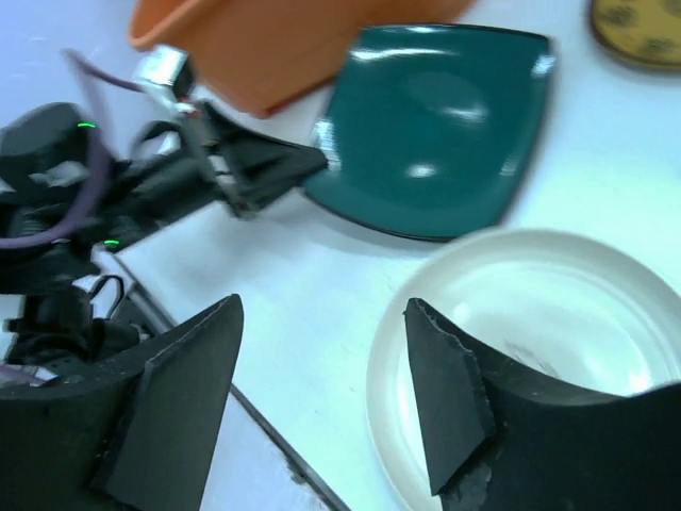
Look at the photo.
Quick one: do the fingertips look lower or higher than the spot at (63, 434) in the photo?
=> Higher
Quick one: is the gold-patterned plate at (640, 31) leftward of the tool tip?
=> No
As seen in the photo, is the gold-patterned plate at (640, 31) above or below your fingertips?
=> Above
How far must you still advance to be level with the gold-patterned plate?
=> About 0.231 m
